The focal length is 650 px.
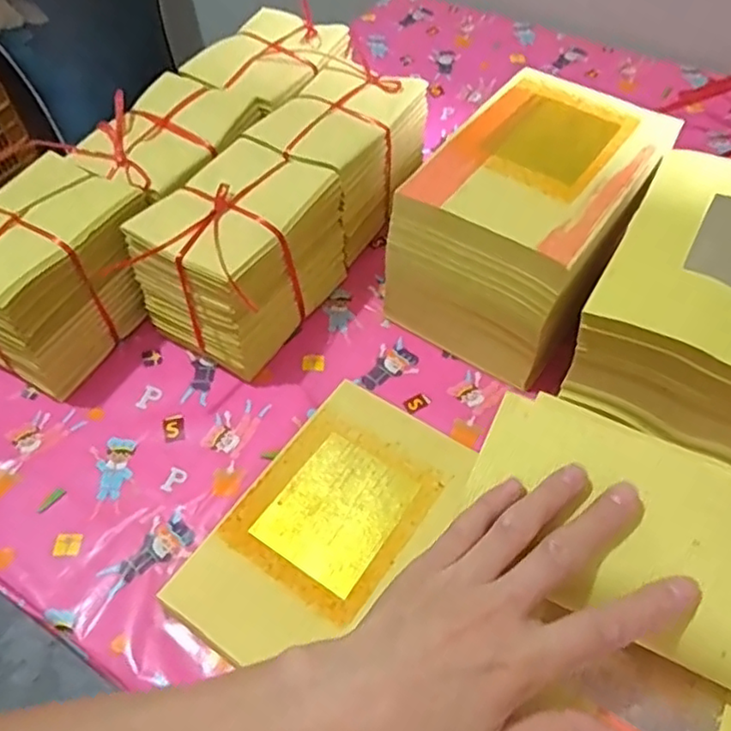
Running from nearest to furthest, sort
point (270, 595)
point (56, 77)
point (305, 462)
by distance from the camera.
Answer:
point (270, 595)
point (305, 462)
point (56, 77)

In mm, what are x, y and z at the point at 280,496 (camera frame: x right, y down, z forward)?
(-66, 102, 509)

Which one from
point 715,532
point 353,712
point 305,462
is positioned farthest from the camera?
point 305,462

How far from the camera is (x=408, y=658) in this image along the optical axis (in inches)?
10.43

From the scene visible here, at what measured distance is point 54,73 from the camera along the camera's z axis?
115.4cm

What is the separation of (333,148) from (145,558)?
0.393m

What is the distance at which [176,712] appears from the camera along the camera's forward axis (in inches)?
10.87

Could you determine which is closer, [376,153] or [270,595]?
[270,595]

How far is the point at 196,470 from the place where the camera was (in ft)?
1.822

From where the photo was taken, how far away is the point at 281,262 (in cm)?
57.0

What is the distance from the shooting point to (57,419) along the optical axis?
586 millimetres

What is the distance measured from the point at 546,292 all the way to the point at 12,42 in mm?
1036

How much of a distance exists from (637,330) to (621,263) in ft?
0.201

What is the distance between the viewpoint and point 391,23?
3.179 feet

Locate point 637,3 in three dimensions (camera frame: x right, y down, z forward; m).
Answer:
(0.507, -0.676, 1.214)

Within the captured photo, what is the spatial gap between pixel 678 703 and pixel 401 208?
38.4 centimetres

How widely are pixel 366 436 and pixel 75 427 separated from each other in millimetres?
264

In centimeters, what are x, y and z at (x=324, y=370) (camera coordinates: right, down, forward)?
(-3.8, 0.4, 61.3)

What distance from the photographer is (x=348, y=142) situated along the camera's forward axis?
0.605 metres

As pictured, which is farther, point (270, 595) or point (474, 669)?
point (270, 595)

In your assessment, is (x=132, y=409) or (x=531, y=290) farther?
(x=132, y=409)

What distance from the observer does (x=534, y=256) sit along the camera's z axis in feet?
1.612

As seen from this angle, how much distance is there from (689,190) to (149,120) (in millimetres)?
497
